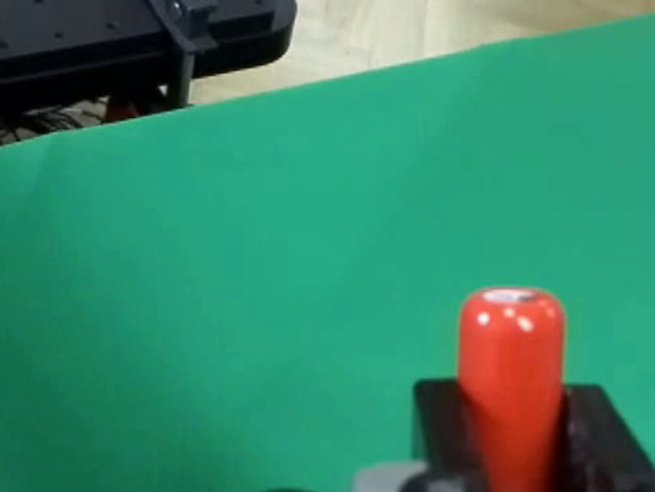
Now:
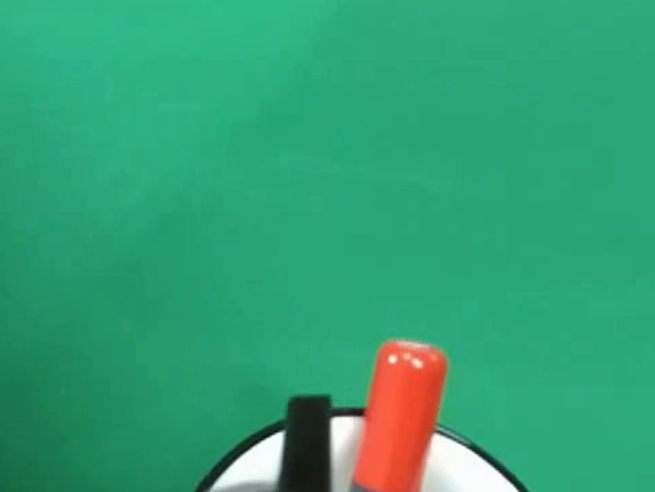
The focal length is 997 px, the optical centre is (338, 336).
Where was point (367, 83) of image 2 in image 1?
[451, 236]
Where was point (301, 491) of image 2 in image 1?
on the gripper
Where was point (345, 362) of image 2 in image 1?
out of view
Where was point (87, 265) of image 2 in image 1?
[195, 428]
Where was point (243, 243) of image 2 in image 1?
[336, 407]
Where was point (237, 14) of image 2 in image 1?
[331, 161]
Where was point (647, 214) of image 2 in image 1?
out of view
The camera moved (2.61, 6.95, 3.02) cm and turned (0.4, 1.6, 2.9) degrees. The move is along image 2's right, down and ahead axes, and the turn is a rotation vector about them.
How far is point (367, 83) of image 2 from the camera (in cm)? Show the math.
Match in image 1: (451, 236)
Lens distortion: small
Corrected for the turn = (451, 236) rotated by (-0.4, -1.6, -2.9) degrees = (418, 238)
Disparity in y = 238 - 83 = 155 px
Pixels from centre = 238 - 336 = -98 px
Depth = (focal length × move down - pixels from centre × move ahead) / disparity = (997 × 6.95 - (-98) × 3.02) / 155 = (6929.15 - (-295.96)) / 155 = 7225.11 / 155 = 46.6 cm
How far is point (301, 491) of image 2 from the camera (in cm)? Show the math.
Match in image 1: it moves with the camera, so can't triangulate
Depth ≈ 12.8 cm
